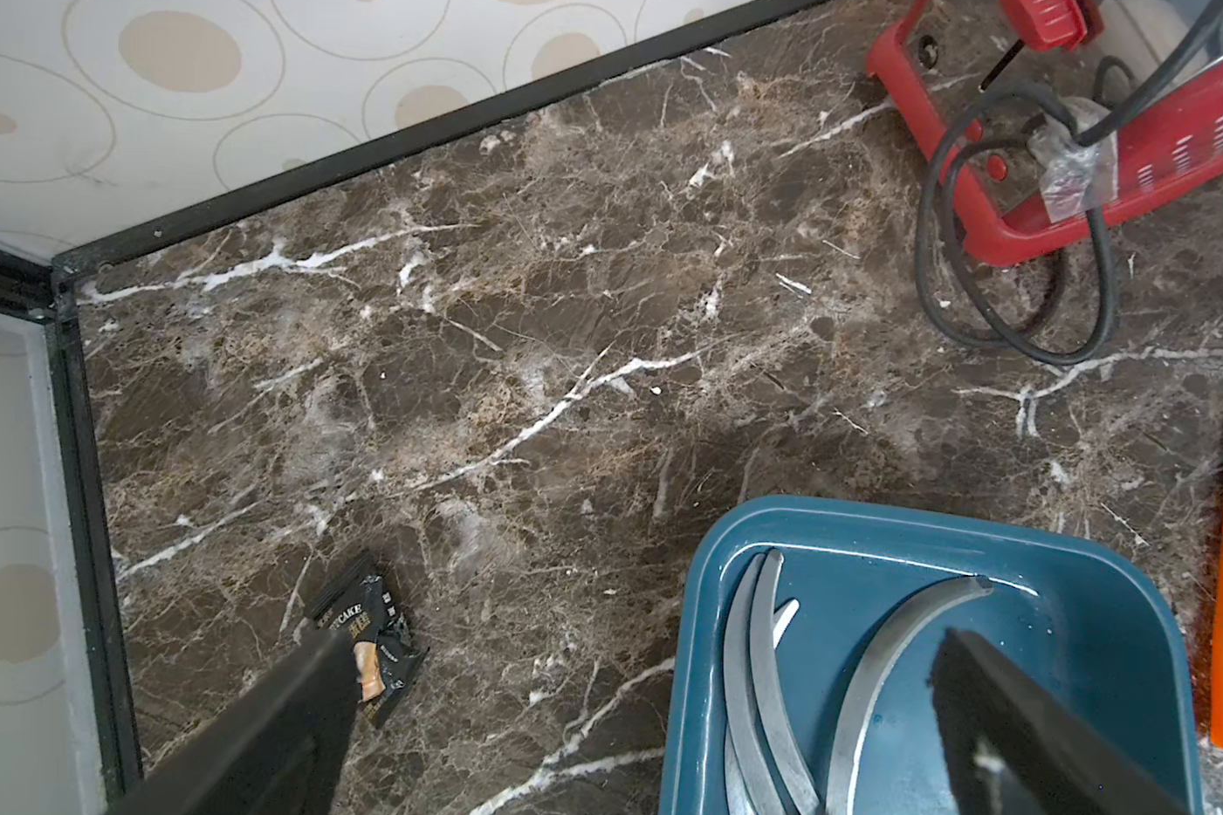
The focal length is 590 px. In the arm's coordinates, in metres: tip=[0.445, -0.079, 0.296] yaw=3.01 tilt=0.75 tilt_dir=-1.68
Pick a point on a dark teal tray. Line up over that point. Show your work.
Dark teal tray: pixel (1075, 615)
Where the gripper would land: (656, 551)
Error right in the image ≈ 0.240 m
Error up in the image ≈ -0.033 m
Image right, in the arm's axes = (cos(yaw), sin(yaw)) = (cos(3.01), sin(3.01)) = (-0.991, 0.131)
Image up, in the arm's axes = (-sin(yaw), cos(yaw)) = (-0.131, -0.991)
Move = error right × image right + error up × image up = 0.240 × (-0.991, 0.131) + (-0.033) × (-0.131, -0.991) = (-0.234, 0.064) m
Goal = tip + move = (0.445, -0.079) + (-0.234, 0.064) = (0.211, -0.015) m
Length of the move = √((-0.234)² + 0.064²) = 0.243 m
Lined up before moving (within 0.02 m)? 0.243 ≥ 0.02, so no
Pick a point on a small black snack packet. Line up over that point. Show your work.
Small black snack packet: pixel (353, 607)
Where the gripper would land: (656, 551)
Error right in the image ≈ -0.177 m
Error up in the image ≈ -0.026 m
Image right, in the arm's axes = (cos(yaw), sin(yaw)) = (cos(3.01), sin(3.01)) = (-0.991, 0.131)
Image up, in the arm's axes = (-sin(yaw), cos(yaw)) = (-0.131, -0.991)
Move = error right × image right + error up × image up = -0.177 × (-0.991, 0.131) + (-0.026) × (-0.131, -0.991) = (0.179, 0.003) m
Goal = tip + move = (0.445, -0.079) + (0.179, 0.003) = (0.624, -0.076) m
Length of the move = √(0.179² + 0.003²) = 0.179 m
Lined up before moving (within 0.02 m)? 0.179 ≥ 0.02, so no
